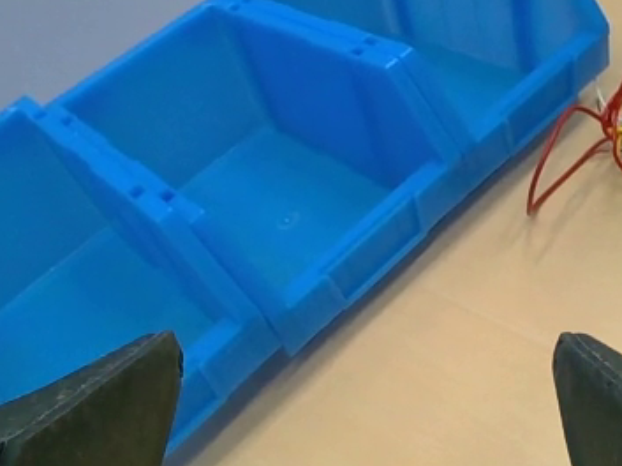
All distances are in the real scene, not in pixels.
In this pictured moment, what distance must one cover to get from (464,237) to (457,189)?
0.113 ft

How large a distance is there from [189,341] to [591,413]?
345 millimetres

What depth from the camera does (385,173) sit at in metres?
0.474

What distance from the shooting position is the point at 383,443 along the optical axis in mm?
354

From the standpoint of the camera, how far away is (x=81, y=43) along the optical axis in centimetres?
61.2

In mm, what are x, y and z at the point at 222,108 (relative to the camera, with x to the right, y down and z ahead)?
(-68, -97, 560)

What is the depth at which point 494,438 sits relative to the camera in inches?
13.15

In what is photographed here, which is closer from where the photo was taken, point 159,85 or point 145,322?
point 145,322

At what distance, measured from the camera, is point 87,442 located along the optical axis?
10.8cm

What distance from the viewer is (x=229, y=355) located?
0.356 m

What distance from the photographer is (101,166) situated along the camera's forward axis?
394mm

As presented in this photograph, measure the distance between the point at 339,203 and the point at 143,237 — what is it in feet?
0.455

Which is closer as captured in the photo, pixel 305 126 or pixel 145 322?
pixel 145 322

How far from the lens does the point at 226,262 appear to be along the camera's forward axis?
0.355m

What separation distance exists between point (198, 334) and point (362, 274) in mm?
114

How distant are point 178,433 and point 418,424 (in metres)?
0.124

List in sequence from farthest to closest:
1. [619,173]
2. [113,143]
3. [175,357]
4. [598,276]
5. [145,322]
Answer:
[113,143]
[145,322]
[619,173]
[598,276]
[175,357]

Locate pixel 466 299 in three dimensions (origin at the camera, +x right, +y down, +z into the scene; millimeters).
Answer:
(92, 39, 401)

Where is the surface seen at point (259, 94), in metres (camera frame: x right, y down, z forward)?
(-0.039, -0.109, 0.561)

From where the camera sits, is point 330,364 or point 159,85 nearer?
point 330,364

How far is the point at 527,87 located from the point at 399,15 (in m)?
0.208

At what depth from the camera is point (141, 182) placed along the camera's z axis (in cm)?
37.0

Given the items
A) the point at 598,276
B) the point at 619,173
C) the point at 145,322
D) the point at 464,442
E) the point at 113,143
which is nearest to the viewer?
the point at 464,442
